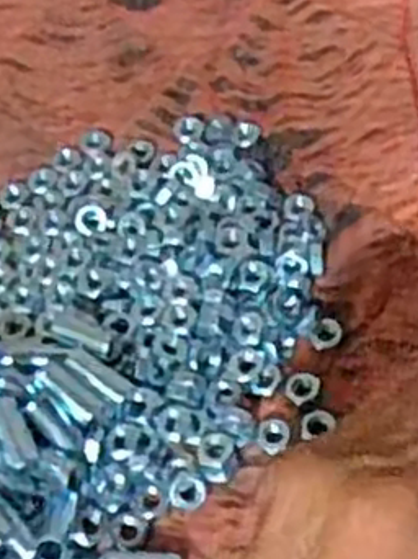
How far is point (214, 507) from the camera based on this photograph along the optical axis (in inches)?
18.00

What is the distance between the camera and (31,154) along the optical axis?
58.2 centimetres

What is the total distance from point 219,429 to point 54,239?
0.14 m

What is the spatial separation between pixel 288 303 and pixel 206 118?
130mm

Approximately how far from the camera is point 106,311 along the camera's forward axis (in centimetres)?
49.9

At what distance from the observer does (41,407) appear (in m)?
0.46

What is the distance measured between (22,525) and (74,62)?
286 millimetres

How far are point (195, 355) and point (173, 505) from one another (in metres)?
0.07

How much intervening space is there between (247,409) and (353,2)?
0.26m

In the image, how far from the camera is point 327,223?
52.7 centimetres

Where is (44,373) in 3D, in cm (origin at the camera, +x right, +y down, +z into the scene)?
(-7.3, 4.2, 46.5)

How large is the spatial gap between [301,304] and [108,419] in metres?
0.11

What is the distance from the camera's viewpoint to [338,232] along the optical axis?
0.52 m

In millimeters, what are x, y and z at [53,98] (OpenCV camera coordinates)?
(-89, -103, 597)

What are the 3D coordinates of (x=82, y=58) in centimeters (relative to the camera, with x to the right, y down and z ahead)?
(-7.4, -13.0, 61.2)

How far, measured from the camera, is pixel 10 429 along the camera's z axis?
0.45 m

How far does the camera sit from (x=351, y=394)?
48.0 cm

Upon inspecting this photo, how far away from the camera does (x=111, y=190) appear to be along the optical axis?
55.0 cm
